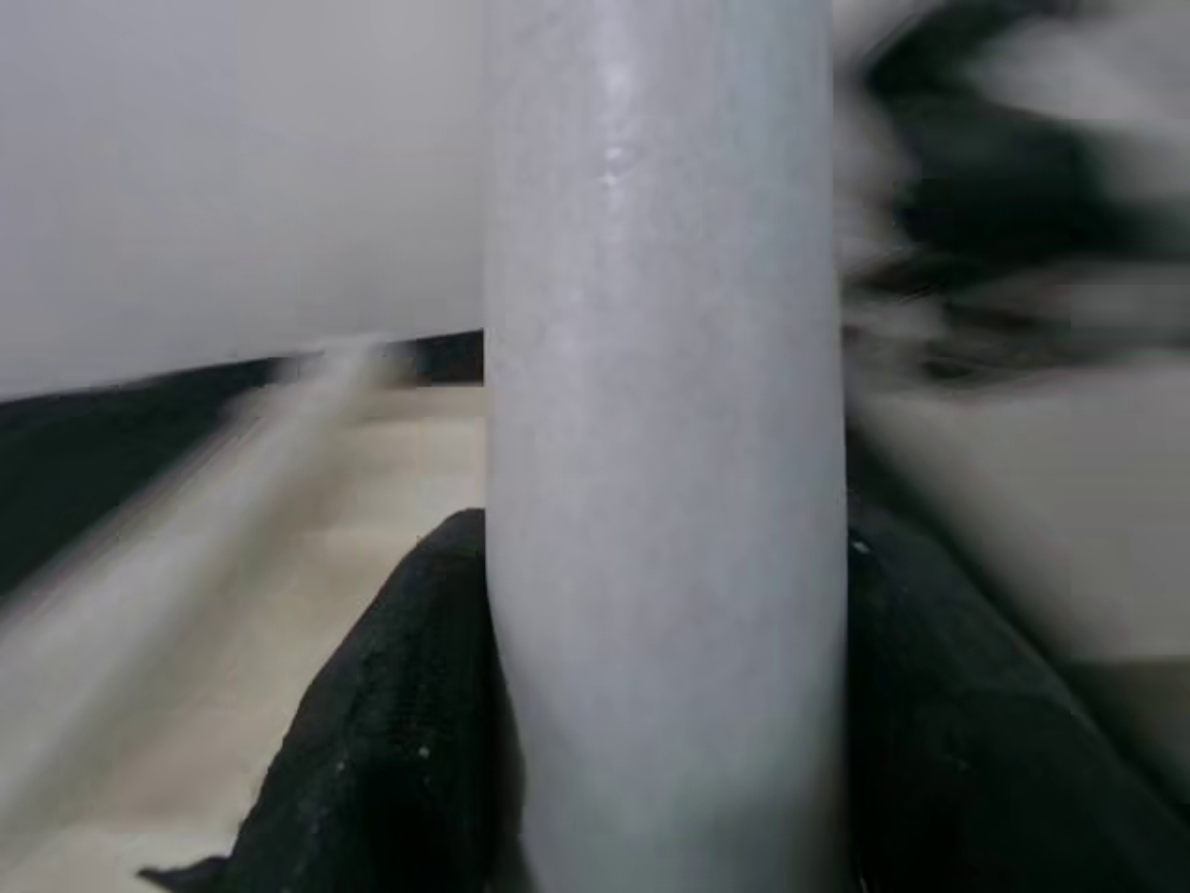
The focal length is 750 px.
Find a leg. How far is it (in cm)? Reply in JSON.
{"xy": [661, 447], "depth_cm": 6.0}
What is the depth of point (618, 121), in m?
0.062
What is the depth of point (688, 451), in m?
0.060
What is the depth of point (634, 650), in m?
0.060
